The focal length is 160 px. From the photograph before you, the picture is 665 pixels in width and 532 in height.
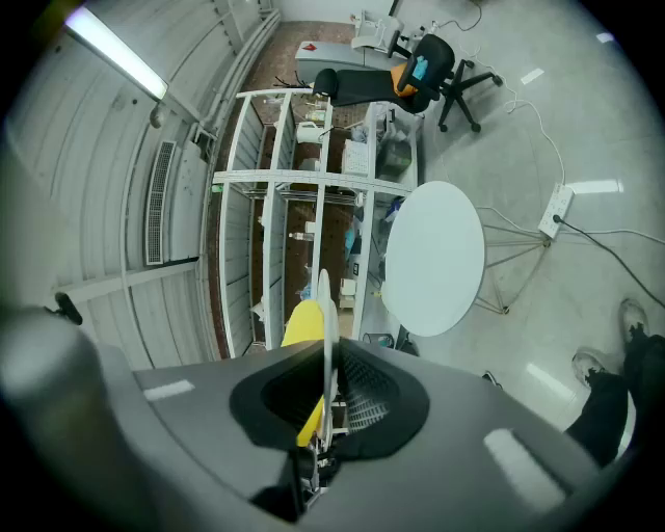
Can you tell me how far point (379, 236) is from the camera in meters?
1.645

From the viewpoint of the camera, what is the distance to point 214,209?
1660 mm

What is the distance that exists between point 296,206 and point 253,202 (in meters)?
0.529

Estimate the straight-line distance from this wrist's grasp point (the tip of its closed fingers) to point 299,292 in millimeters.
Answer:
1675

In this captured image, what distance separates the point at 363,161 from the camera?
46.85 inches

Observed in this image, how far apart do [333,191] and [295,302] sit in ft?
4.708

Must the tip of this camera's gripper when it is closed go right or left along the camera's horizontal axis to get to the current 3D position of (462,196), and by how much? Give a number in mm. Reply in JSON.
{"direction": "right", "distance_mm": 307}

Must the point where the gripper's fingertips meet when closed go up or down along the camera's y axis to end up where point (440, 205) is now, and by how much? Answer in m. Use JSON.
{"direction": "up", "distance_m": 0.214}

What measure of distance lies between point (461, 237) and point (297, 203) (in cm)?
174.8

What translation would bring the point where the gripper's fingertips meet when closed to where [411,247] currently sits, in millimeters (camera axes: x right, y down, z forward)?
(275, -107, 403)

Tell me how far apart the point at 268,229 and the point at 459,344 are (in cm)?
167.9

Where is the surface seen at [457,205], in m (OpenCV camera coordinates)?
(0.298, -0.141, 0.310)

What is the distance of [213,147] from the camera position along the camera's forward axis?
4.650 ft

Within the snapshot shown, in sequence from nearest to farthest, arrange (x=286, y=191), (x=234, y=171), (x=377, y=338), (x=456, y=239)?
(x=456, y=239) → (x=234, y=171) → (x=377, y=338) → (x=286, y=191)

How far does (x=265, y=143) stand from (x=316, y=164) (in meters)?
1.063

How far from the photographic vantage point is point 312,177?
3.807ft

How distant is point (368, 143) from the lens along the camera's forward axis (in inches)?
46.39

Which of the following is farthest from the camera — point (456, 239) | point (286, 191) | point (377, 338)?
point (286, 191)

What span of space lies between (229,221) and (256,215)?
1.604 ft

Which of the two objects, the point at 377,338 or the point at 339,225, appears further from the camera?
the point at 339,225

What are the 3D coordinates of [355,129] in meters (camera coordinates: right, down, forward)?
(0.203, -1.285, 1.226)

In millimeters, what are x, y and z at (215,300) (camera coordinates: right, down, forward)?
(-1624, 510, 1815)

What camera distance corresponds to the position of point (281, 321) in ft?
6.054

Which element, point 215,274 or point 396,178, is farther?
point 215,274

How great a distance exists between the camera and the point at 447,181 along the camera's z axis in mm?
1019

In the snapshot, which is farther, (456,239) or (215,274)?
(215,274)

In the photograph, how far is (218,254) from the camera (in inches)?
68.89
